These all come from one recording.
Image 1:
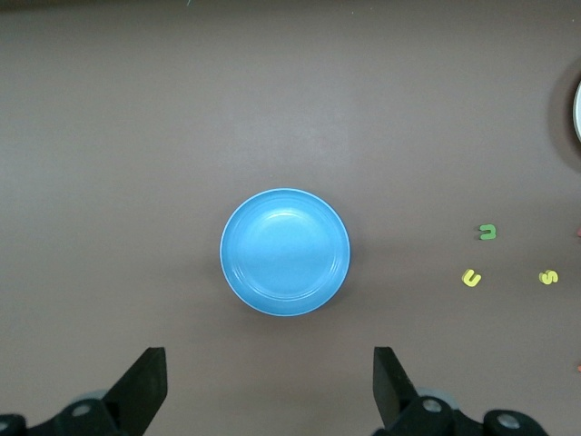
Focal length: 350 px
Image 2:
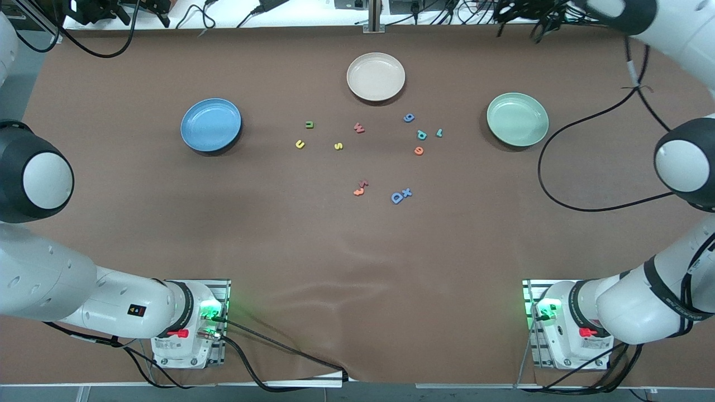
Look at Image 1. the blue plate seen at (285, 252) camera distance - 55 centimetres
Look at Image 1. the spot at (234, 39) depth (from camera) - 53 centimetres
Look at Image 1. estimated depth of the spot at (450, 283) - 56 centimetres
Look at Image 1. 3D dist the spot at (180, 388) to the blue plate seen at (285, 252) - 29 centimetres
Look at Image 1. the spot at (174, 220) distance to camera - 56 centimetres
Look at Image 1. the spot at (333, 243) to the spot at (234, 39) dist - 35 centimetres
